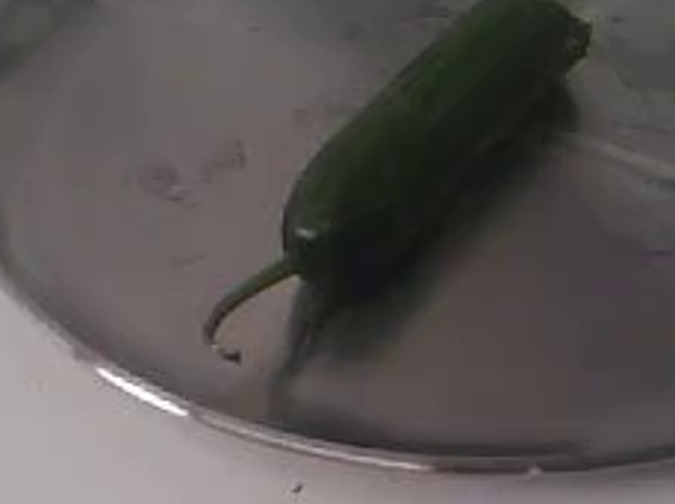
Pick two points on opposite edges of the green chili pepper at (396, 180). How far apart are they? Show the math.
Actual size ≈ 2.9 cm
Opposite edges: (343, 128), (435, 219)
Apparent size = sqrt((435 - 343)^2 + (219 - 128)^2) = 129 px
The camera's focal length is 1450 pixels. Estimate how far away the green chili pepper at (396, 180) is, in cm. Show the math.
Distance = focal length * actual size / apparent size = 1450 * 2.9 / 129 = 32.6 cm
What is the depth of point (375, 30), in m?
0.397
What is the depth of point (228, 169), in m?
0.362
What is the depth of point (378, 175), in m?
0.320
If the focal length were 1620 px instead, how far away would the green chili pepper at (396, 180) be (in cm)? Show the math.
Distance = focal length * actual size / apparent size = 1620 * 2.9 / 129 = 36.4 cm
